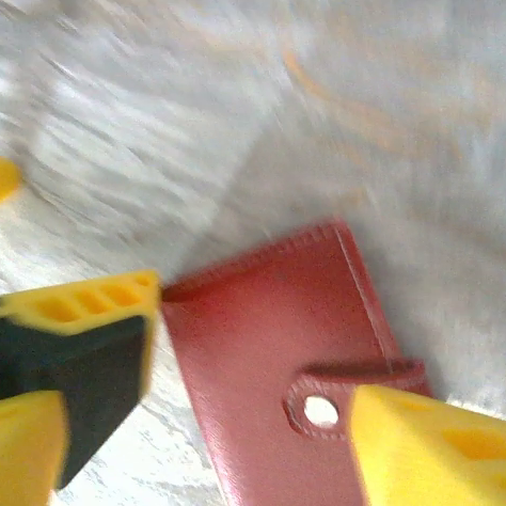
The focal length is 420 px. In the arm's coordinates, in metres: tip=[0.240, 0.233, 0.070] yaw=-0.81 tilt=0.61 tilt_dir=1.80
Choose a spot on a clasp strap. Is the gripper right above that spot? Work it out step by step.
Clasp strap: pixel (341, 383)
Spot straight below the gripper: (282, 342)
Error right in the picture ≈ 0.019 m
Error up in the picture ≈ -0.009 m
Picture right, in the arm's axes = (cos(yaw), sin(yaw)) = (cos(-0.81), sin(-0.81)) = (0.689, -0.724)
Picture up, in the arm's axes = (-sin(yaw), cos(yaw)) = (0.724, 0.689)
Move = error right × picture right + error up × picture up = 0.019 × (0.689, -0.724) + (-0.009) × (0.724, 0.689) = (0.007, -0.020) m
New position = tip + move = (0.240, 0.233) + (0.007, -0.020) = (0.247, 0.213) m
Length of the move = √(0.007² + (-0.020)²) = 0.021 m
Lined up (within 0.02 m)? 0.021 ≥ 0.02, so no
